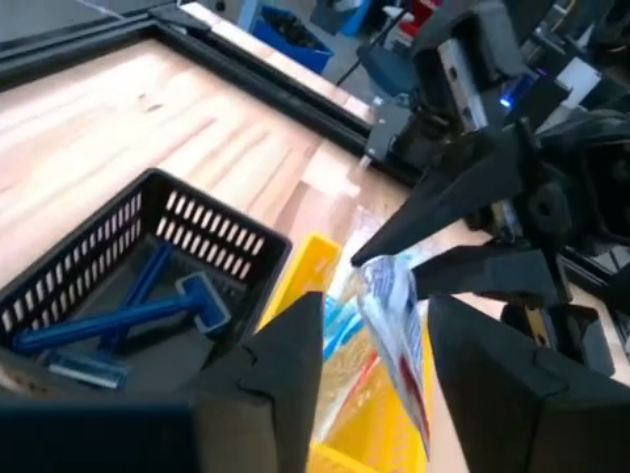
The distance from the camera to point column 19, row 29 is 1.963 meters.
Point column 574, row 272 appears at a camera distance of 0.599 meters.
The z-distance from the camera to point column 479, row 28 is 0.170 meters.
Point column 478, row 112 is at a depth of 0.194 meters.
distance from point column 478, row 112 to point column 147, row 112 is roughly 0.351 meters
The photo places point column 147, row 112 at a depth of 0.437 meters.
